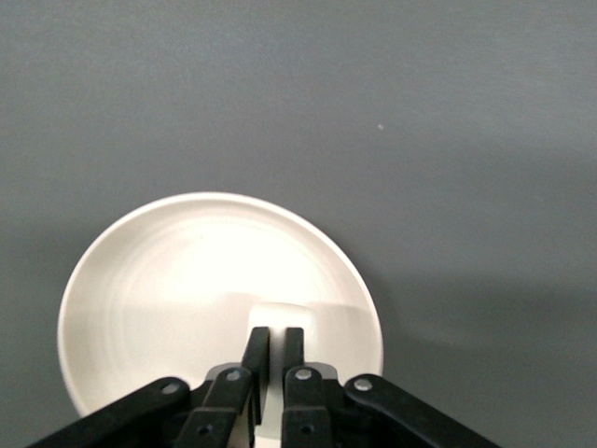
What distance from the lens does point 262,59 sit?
0.695ft

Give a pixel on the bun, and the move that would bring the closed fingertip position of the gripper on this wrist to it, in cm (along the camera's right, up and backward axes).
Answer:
[279,318], offset (0.0, 2.0, -0.6)

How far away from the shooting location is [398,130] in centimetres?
21.6

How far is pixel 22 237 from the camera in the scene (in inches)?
9.35

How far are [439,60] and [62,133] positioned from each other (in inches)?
9.18

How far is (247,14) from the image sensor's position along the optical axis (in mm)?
208

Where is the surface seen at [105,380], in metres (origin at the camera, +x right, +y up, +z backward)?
(-0.108, -0.084, -0.198)

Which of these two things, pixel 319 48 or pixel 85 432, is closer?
pixel 85 432

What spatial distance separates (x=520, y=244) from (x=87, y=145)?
27.8 centimetres

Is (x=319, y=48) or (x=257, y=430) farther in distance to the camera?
(x=319, y=48)

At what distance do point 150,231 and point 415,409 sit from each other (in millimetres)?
156

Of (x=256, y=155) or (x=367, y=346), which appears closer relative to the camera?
(x=367, y=346)

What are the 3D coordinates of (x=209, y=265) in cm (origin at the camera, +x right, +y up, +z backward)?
(-5.3, -2.2, -20.9)

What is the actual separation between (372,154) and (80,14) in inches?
7.55

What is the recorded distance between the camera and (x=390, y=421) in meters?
0.10

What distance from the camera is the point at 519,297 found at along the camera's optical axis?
0.23m

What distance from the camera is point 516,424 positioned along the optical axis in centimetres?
24.6

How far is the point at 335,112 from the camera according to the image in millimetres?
215
